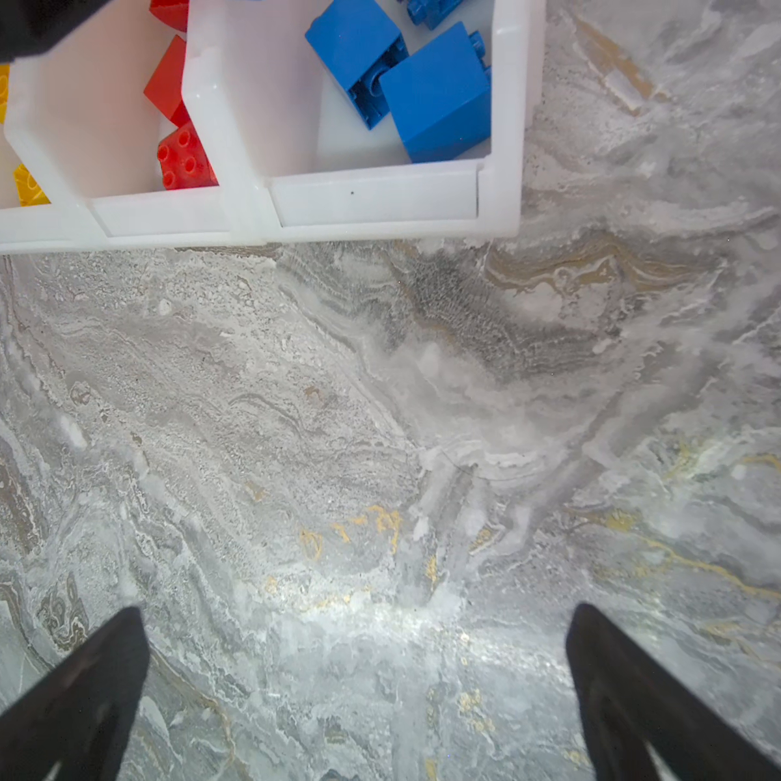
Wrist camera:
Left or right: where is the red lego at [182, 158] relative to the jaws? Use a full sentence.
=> To grasp the red lego at [182, 158], the jaws have to slide left.
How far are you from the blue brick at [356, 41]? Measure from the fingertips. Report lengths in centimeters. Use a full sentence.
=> The separation between the fingertips and the blue brick at [356, 41] measures 21.5 centimetres.
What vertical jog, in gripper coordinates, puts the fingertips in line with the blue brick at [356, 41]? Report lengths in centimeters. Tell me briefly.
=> It's 12.6 centimetres up.
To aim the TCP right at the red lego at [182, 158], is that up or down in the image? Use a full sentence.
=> For pointing at the red lego at [182, 158], the required shift in the wrist image is up.
